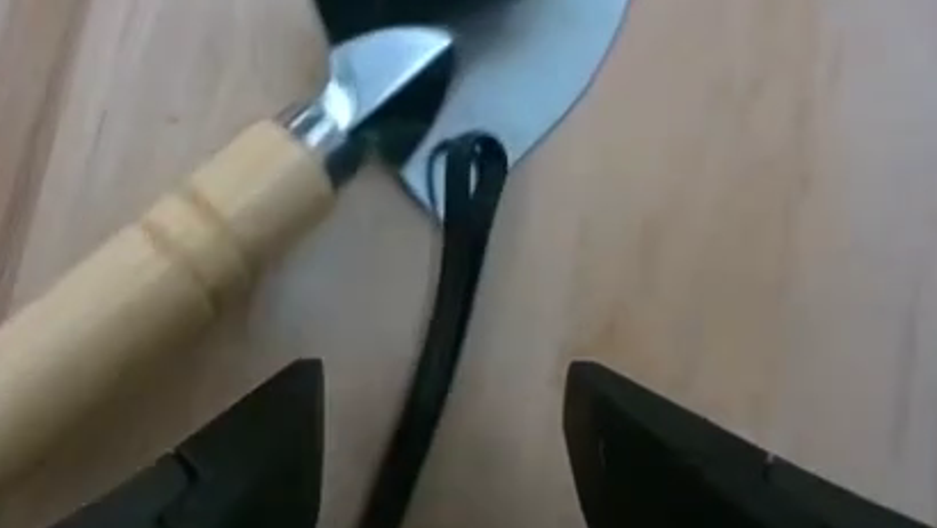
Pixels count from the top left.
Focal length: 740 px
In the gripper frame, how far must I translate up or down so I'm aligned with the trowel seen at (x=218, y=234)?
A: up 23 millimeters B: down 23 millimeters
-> A
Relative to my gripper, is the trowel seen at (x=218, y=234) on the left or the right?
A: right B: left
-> B
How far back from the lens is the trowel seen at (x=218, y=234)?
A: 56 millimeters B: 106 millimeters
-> B
